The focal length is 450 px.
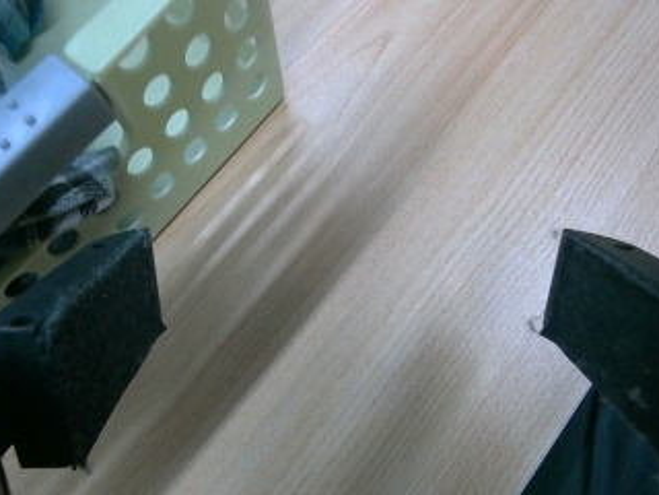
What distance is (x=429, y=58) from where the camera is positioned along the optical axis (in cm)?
17.4

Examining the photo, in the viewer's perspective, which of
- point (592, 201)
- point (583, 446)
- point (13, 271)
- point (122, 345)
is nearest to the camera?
point (122, 345)

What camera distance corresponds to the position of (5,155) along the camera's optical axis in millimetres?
75

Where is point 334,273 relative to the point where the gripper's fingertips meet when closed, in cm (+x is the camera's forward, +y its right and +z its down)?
(3.7, -0.4, 0.1)

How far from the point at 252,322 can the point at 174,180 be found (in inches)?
2.08

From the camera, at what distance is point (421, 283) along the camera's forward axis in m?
0.148

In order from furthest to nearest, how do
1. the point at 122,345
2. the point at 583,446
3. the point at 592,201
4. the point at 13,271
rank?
the point at 592,201, the point at 583,446, the point at 13,271, the point at 122,345

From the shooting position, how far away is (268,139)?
0.167 m

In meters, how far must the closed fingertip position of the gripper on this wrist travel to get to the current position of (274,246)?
0.048

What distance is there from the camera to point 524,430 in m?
0.134

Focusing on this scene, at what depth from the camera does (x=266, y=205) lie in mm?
159

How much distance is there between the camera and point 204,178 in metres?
0.157

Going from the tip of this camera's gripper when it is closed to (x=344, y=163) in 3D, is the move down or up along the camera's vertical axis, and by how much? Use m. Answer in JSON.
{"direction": "up", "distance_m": 0.038}

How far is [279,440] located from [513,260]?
0.310 feet

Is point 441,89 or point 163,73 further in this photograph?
point 441,89

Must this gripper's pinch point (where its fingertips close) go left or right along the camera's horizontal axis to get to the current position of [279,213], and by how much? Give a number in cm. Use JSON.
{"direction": "left", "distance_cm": 2.4}

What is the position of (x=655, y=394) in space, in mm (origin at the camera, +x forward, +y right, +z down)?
(73, 52, 24)

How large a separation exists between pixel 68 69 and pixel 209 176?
8.1cm

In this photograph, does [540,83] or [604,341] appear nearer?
[604,341]

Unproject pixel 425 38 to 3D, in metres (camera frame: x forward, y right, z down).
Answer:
(0.177, 0.037, -0.082)

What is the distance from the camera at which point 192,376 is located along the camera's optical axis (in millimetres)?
143

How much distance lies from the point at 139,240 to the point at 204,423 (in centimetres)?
7.5

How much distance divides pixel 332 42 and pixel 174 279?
0.364ft

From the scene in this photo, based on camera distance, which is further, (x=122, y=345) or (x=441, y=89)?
(x=441, y=89)

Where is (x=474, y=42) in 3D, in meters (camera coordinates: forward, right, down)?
(0.175, 0.056, -0.080)

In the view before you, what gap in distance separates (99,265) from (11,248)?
0.143ft

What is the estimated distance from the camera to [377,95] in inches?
6.70
